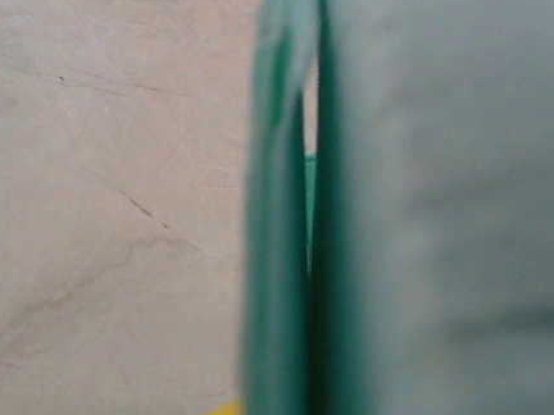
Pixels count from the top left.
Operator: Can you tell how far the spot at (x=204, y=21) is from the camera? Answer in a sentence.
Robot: From the viewpoint of this photo, the spot at (x=204, y=21) is 0.256 m away.
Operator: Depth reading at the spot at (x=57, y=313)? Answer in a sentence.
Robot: Seen from the camera, the spot at (x=57, y=313) lies at a depth of 0.163 m.
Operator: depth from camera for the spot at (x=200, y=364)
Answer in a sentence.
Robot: In camera coordinates, the spot at (x=200, y=364) has a depth of 0.177 m.
